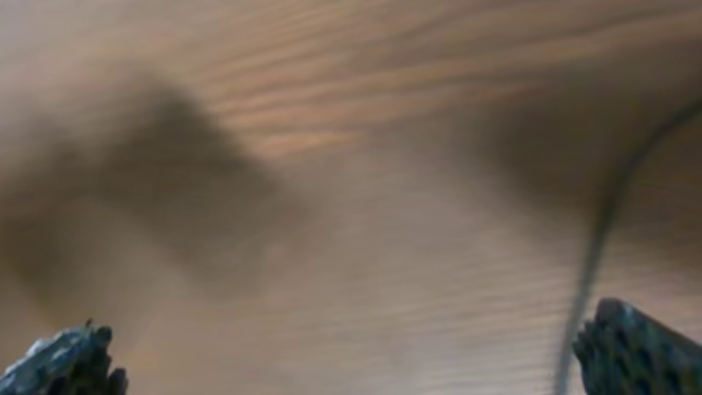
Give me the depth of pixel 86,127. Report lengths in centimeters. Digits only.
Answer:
39.6
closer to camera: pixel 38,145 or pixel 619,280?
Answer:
pixel 619,280
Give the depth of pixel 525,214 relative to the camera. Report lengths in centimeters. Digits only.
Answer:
27.7
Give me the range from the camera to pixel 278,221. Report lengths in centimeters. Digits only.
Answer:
32.2
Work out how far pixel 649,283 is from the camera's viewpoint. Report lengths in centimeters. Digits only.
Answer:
25.2
